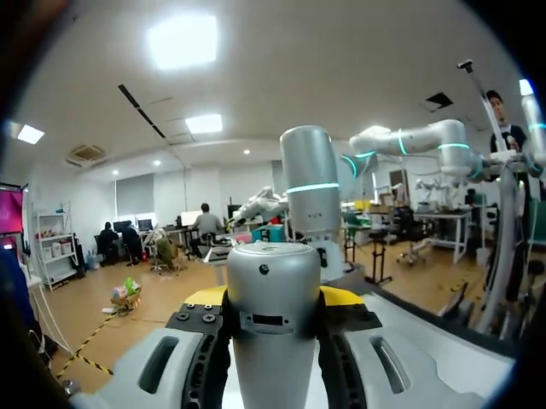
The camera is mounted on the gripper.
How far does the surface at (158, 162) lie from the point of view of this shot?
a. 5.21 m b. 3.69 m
b. 3.69 m
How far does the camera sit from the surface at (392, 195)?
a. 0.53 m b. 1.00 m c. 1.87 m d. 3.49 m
d. 3.49 m
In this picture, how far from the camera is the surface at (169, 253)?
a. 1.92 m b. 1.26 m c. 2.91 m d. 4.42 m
c. 2.91 m
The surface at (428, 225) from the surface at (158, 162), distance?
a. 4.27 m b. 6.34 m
b. 6.34 m
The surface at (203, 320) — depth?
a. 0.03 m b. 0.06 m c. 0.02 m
b. 0.06 m
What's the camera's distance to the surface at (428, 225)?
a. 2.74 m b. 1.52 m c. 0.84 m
a. 2.74 m
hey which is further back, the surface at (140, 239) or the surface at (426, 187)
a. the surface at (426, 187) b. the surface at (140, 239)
b. the surface at (140, 239)
